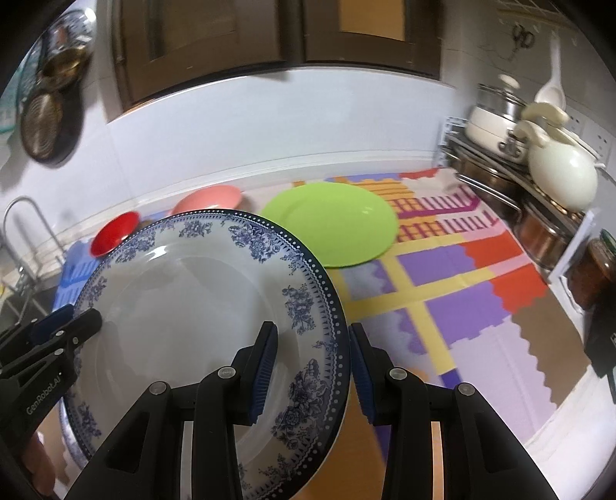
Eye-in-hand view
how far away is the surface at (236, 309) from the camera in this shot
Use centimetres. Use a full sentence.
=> Measured from the camera, the surface at (236, 309) is 14.4 centimetres away.
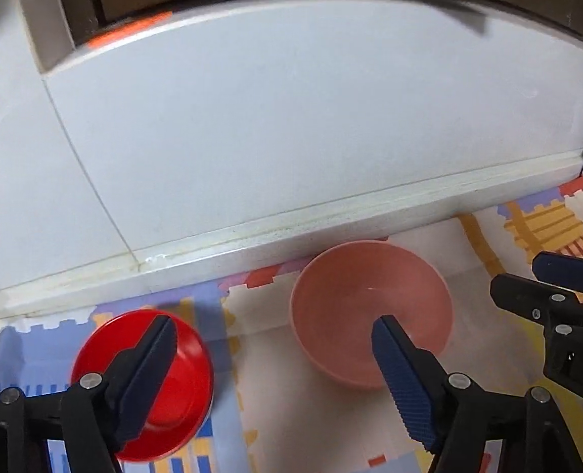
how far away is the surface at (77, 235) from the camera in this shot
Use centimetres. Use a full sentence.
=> Measured from the camera, the surface at (77, 235) is 23.2 centimetres away.
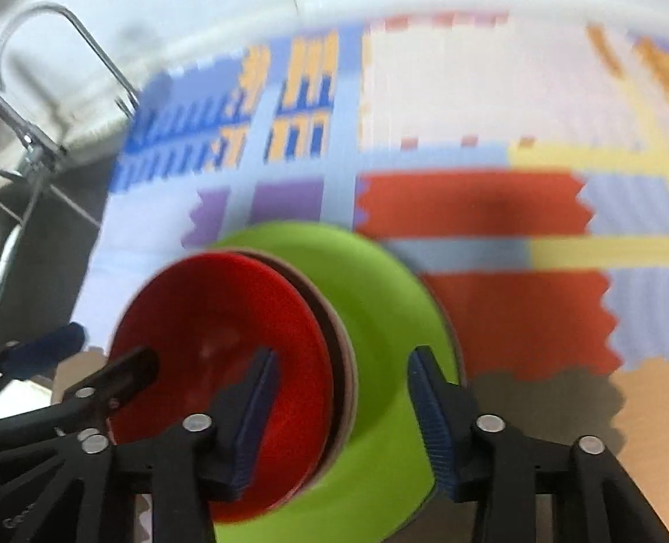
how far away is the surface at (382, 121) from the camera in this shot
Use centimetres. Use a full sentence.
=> Measured from the camera, the surface at (382, 121) is 28.1 centimetres away.
